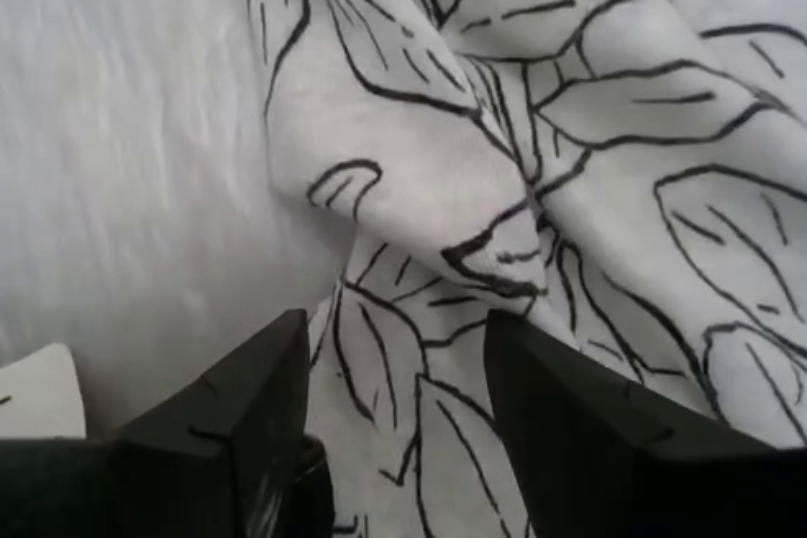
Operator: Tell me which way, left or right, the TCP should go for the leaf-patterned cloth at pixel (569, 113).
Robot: Right.
